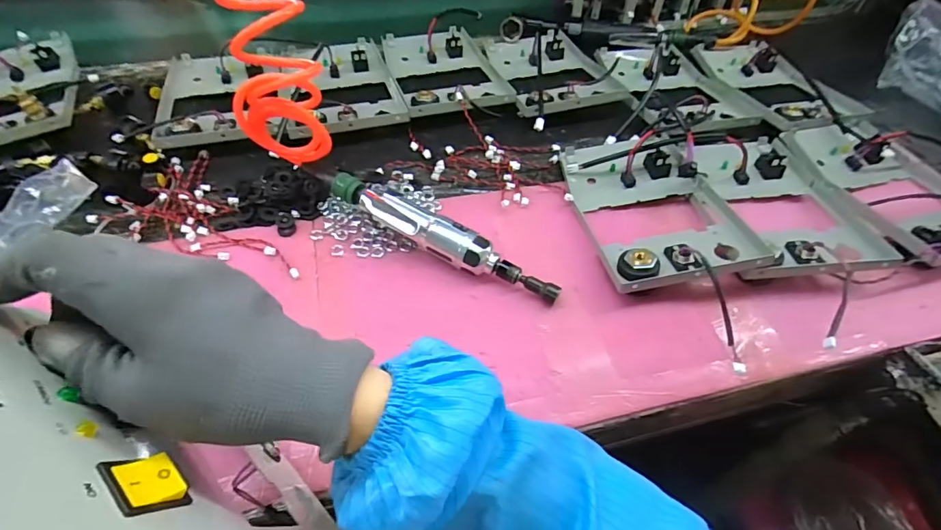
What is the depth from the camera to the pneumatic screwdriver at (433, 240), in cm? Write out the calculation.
Opposite edges: (330, 181), (558, 296)
Actual span across the view ≈ 25.4 cm
Span in pixels = √((558 - 330)² + (296 - 181)²) = 255 px
Focal length ≈ 470 px
Distance from the camera = focal length · actual span / span in pixels = 470 · 25.4 / 255 = 46.8 cm
